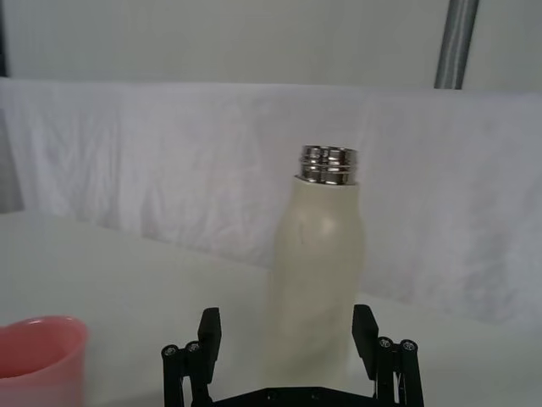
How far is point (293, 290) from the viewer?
224mm

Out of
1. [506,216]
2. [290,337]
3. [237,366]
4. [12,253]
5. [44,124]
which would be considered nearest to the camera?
[290,337]

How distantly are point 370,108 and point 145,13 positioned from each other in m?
0.620

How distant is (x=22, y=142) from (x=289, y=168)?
0.712 metres

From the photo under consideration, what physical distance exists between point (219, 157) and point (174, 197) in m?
0.142

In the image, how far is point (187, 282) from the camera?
20.21 inches

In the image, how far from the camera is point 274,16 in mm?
684

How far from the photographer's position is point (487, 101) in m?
0.455

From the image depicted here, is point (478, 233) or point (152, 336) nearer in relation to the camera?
point (152, 336)

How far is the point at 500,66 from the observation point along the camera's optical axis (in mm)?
578

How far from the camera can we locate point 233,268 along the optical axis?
573 millimetres

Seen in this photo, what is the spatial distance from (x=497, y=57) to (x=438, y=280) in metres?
0.404

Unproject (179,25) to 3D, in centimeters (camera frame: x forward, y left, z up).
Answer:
(75.6, 21.6, 41.8)

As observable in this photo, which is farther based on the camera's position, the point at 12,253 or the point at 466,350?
the point at 12,253

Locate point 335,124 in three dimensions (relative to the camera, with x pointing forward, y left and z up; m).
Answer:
(0.535, -0.098, 0.136)

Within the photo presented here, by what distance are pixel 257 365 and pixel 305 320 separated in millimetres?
158

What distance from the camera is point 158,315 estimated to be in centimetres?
42.3

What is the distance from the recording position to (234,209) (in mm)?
641

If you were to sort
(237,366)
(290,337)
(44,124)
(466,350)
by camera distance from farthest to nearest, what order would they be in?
(44,124)
(466,350)
(237,366)
(290,337)

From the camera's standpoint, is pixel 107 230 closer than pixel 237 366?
No

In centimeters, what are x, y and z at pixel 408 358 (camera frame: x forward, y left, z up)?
(14.3, -5.8, -6.5)

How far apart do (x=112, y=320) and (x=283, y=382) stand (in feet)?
0.857

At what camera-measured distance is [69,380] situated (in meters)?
0.216
